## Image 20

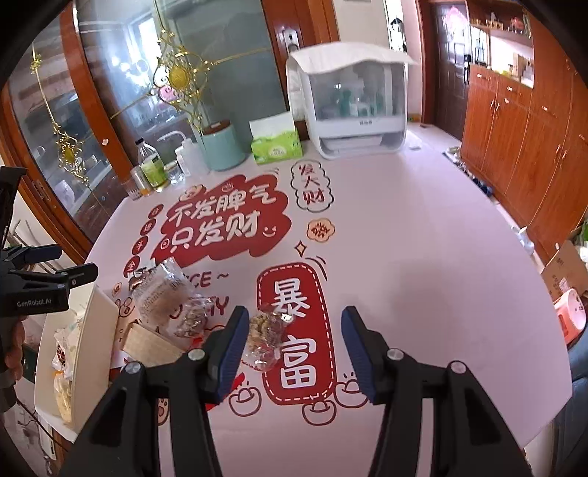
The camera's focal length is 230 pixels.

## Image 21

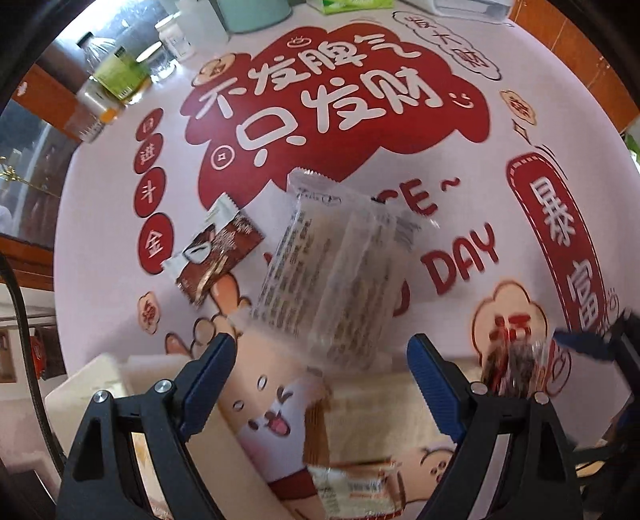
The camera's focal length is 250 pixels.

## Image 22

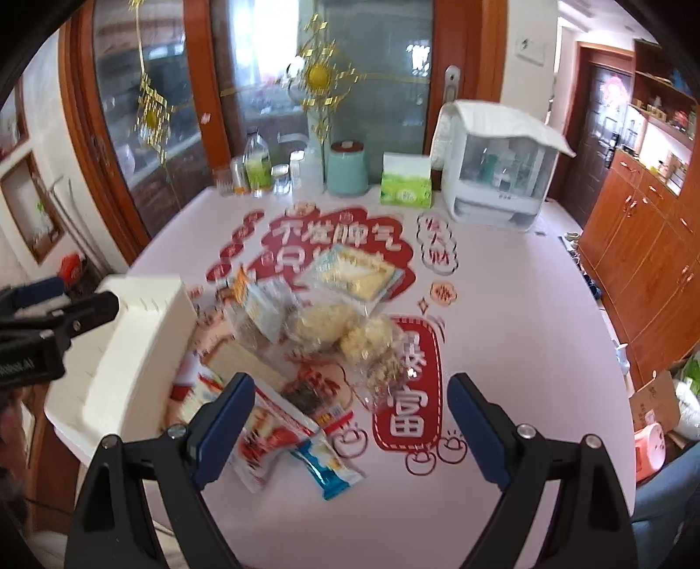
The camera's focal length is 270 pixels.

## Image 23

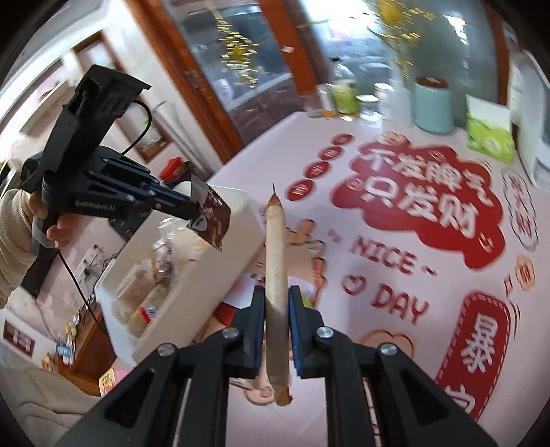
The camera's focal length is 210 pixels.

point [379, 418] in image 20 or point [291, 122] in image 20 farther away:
Point [291, 122] in image 20.
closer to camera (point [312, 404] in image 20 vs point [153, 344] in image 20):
Point [312, 404] in image 20.
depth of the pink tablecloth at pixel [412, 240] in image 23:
10 inches.
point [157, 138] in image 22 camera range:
26 inches.
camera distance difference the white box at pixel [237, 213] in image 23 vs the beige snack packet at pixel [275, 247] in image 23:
6 inches.
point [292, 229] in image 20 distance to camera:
16 inches.
